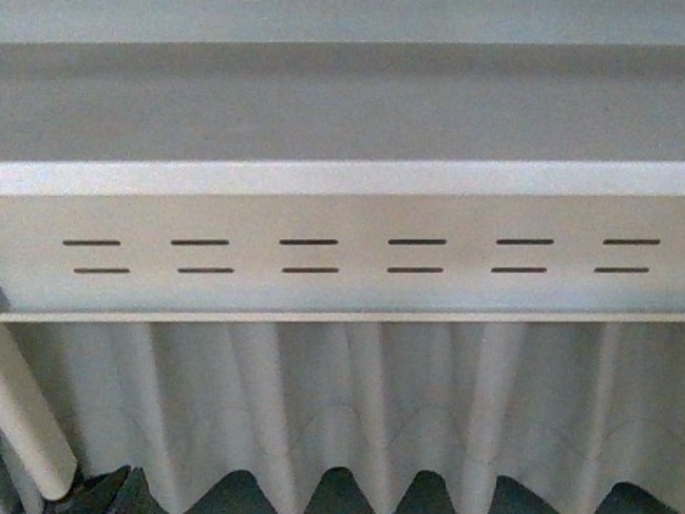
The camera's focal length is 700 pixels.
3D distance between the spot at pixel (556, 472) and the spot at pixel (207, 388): 40 cm.
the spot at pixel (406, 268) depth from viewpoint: 58 cm.
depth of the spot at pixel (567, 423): 73 cm.
